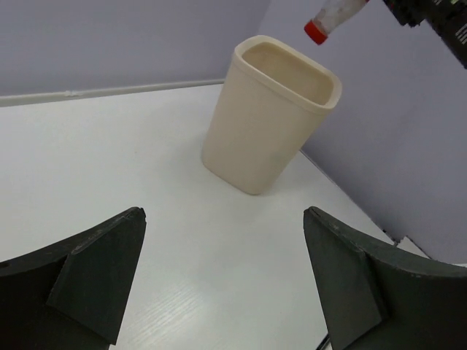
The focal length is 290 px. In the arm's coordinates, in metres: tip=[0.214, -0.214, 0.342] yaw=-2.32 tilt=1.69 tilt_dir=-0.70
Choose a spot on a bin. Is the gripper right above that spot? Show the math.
Bin: at (263, 124)
Where the gripper would land: below the image
Gap right in the image ≈ 0.112 m
Gap up in the image ≈ 0.346 m
Image right, in the arm's axes = (cos(yaw), sin(yaw)) = (cos(-2.32), sin(-2.32)) = (-0.681, -0.732)
Image up, in the arm's axes = (-sin(yaw), cos(yaw)) = (0.732, -0.681)
Move = gap right × image right + gap up × image up = 0.112 × (-0.681, -0.732) + 0.346 × (0.732, -0.681) = (0.177, -0.318) m
Target = tip + move = (0.214, -0.214) + (0.177, -0.318) = (0.391, -0.532) m
Length of the move = √(0.177² + (-0.318)²) = 0.364 m
Lined up (within 0.02 m)? 0.364 ≥ 0.02, so no
